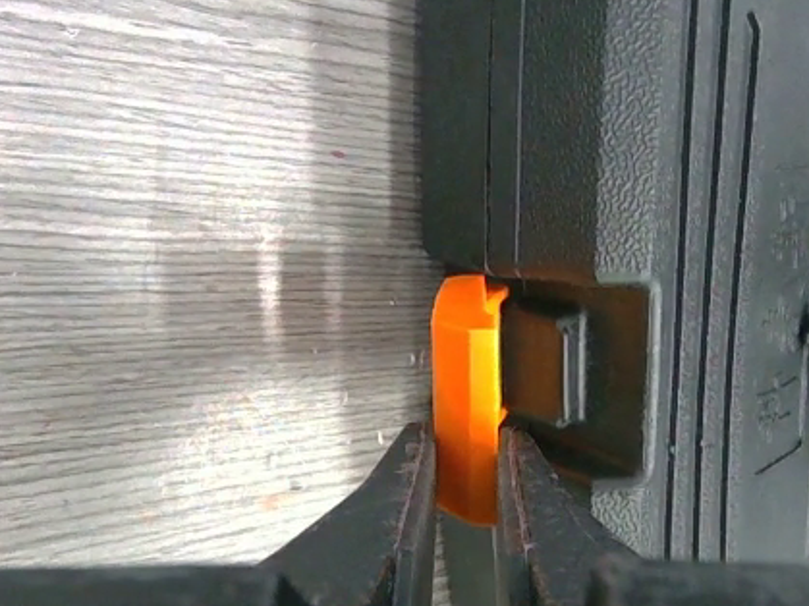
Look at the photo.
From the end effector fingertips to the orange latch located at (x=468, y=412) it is 1 cm.
